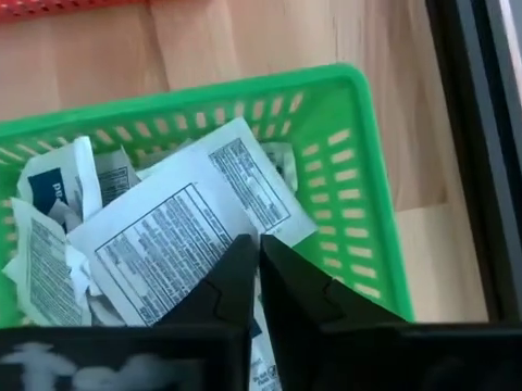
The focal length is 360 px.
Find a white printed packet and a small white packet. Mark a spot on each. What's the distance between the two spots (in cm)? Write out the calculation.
White printed packet: pixel (152, 242), depth ≈ 11.3 cm
Small white packet: pixel (59, 173), depth ≈ 11.7 cm
Gap across the image ≈ 3.9 cm
Depth gap = 11.7 − 11.3 = 0.4 cm
Total distance = √(gap across the image² + depth gap²) = √(3.9² + 0.4²) = 3.9 cm
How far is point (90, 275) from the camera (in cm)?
11.0
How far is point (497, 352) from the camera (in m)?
0.04
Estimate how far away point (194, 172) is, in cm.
11.7
